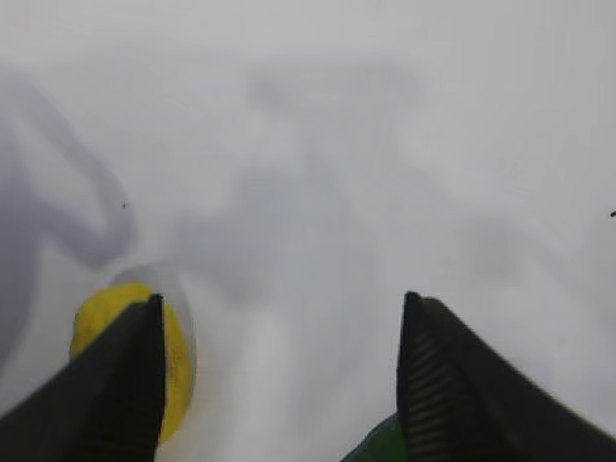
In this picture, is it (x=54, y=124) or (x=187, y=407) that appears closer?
(x=187, y=407)

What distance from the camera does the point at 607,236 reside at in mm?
309

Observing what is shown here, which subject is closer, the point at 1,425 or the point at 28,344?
the point at 1,425

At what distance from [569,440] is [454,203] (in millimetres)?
256

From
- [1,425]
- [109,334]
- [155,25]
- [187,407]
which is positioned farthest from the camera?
[155,25]

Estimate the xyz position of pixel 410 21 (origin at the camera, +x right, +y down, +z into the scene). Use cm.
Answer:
(6.3, -12.9, 39.8)

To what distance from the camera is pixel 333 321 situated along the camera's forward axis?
29.5 centimetres

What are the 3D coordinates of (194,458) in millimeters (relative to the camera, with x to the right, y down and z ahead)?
(-46, 93, 267)

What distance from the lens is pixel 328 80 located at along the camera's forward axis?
14.84 inches

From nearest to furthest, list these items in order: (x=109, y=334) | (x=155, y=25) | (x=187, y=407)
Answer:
(x=109, y=334), (x=187, y=407), (x=155, y=25)

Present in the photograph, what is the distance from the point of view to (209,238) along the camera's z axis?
1.064 ft

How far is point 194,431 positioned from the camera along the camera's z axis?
27.3 cm

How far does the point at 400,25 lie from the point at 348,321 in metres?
0.200

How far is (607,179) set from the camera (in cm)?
32.6

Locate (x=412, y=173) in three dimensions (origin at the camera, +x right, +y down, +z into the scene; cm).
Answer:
(5.4, -3.0, 33.7)

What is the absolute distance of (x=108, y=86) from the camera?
389 mm

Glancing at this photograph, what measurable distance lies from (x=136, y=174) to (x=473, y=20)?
0.728 ft

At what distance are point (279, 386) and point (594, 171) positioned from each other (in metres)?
0.189

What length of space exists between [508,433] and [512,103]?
1.011 ft

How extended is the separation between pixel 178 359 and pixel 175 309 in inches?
1.75

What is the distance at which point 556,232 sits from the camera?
31.2cm

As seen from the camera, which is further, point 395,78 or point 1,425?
point 395,78

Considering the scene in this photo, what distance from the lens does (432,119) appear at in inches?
14.01
